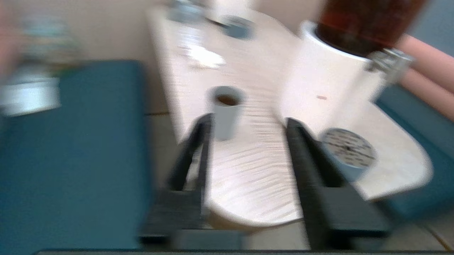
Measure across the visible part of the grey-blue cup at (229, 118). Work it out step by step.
Actual size: about 12.4 cm
Edges: (226, 86), (232, 137)
Size in pixels = sqrt((232 - 226)^2 + (137 - 86)^2) = 51 px
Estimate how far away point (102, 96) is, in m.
1.044
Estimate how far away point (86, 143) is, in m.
0.841
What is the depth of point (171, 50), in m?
0.855
